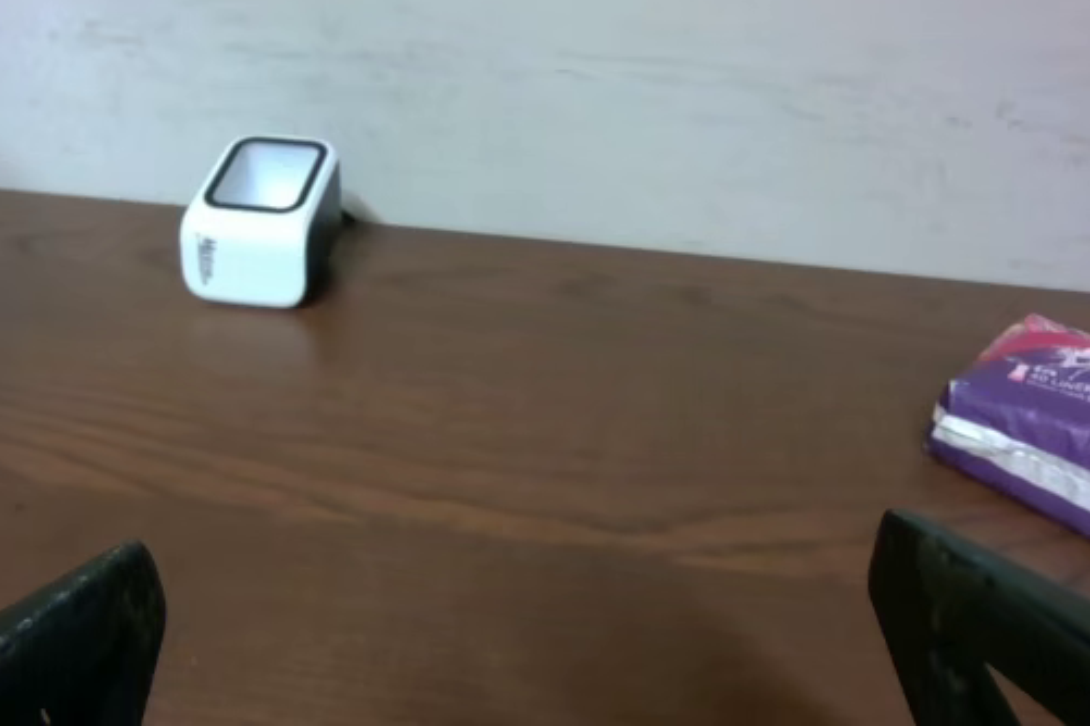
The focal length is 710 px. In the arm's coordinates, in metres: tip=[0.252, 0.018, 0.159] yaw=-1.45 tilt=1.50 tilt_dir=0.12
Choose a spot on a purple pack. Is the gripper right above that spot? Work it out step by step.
Purple pack: pixel (1064, 420)
Where the gripper would land: below the picture
Gap right in the picture ≈ 0.277 m
Gap up in the picture ≈ 0.209 m
Picture right, in the arm's axes = (cos(yaw), sin(yaw)) = (cos(-1.45), sin(-1.45)) = (0.121, -0.993)
Picture up, in the arm's axes = (-sin(yaw), cos(yaw)) = (0.993, 0.121)
Move = gap right × picture right + gap up × picture up = 0.277 × (0.121, -0.993) + 0.209 × (0.993, 0.121) = (0.241, -0.250) m
Goal = tip + move = (0.252, 0.018) + (0.241, -0.250) = (0.493, -0.232) m
Distance to move = √(0.241² + (-0.250)²) = 0.347 m
Lined up (within 0.02 m)? 0.347 ≥ 0.02, so no
